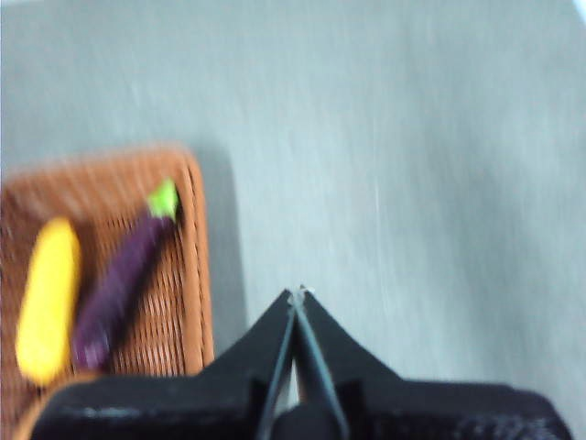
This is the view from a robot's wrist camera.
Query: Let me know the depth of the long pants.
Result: Long pants not found.
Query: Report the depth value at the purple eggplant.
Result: Around 0.353 meters.
